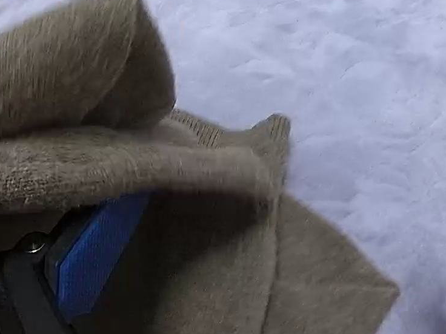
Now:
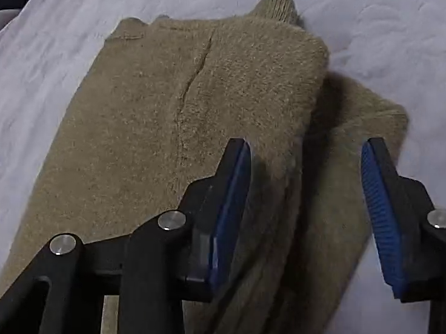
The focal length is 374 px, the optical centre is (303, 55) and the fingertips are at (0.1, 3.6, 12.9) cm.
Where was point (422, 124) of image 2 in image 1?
[411, 303]
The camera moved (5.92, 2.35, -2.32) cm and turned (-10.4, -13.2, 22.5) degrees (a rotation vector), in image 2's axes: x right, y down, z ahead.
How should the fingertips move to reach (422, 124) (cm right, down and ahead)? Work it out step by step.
Match in image 1: (411, 303)
Lens distortion: too large to triangulate
Depth by eye ~ 14.9 cm
Right of the camera ~ 5.0 cm
Down from the camera ~ 2.9 cm
Offset = (right, down, depth) - fingertips = (5.0, 2.9, 14.9) - (0.1, 3.6, 12.9) = (4.9, -0.7, 2.0) cm
Would the fingertips close on that exact spot? no
